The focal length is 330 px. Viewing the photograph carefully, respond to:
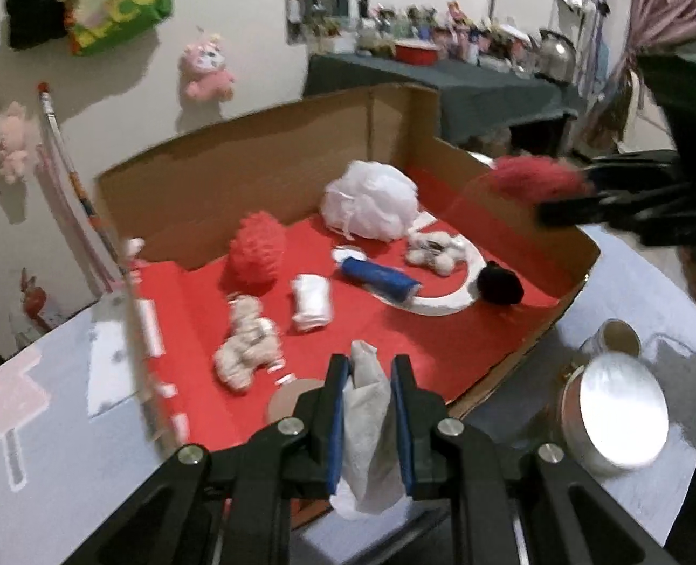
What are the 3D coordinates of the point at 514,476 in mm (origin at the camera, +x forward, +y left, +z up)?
(61, -39, -46)

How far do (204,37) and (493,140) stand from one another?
1.279m

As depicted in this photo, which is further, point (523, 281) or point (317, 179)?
point (317, 179)

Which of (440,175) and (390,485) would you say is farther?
(440,175)

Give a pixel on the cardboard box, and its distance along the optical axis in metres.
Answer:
[238, 150], 0.273 metres

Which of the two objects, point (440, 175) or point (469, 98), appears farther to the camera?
point (469, 98)

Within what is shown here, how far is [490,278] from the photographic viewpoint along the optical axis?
0.896ft

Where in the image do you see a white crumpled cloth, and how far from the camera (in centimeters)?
(368,425), 10.0 centimeters

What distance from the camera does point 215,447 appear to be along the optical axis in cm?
18.1

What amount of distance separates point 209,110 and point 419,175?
101.6 centimetres

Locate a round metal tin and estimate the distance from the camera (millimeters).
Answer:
(613,419), 92 millimeters

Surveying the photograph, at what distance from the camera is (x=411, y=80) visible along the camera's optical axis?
2.607 ft

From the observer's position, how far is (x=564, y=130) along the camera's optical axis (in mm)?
1375

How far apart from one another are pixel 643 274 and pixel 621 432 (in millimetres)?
374

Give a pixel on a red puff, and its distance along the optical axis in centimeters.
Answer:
[257,255], 26.7 centimeters

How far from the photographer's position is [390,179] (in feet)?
1.033

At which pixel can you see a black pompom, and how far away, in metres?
[500,285], 0.269 metres

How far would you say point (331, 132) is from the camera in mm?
318

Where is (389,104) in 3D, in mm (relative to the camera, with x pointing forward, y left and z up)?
(332, -44, 200)

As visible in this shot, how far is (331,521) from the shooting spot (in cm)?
17.0

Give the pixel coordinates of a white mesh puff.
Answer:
[371,201]

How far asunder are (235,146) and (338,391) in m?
0.252

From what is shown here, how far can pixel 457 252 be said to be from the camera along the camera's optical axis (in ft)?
1.028
